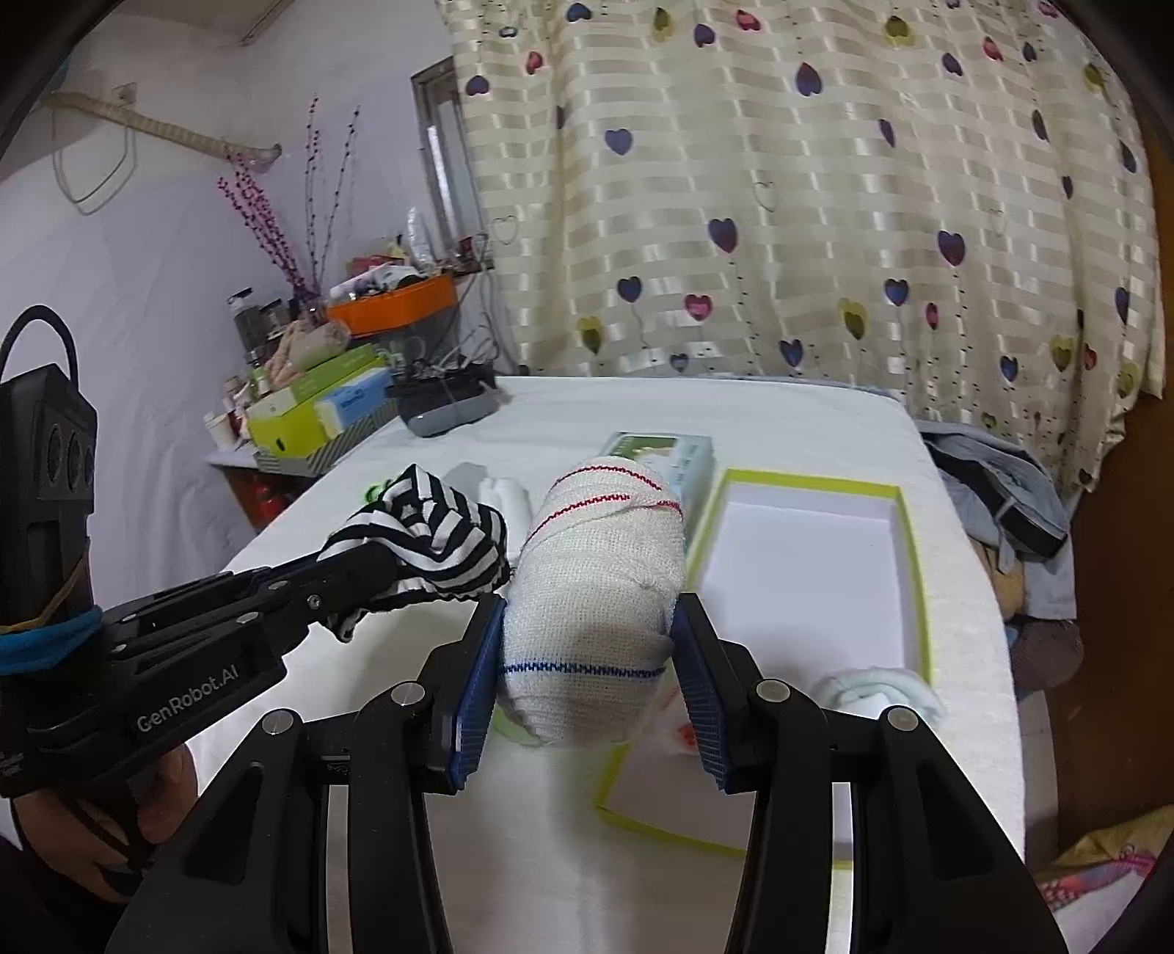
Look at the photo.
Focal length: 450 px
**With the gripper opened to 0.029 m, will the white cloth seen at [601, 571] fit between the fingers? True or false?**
false

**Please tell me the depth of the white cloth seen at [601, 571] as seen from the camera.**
The white cloth seen at [601, 571] sits about 4.2 in away.

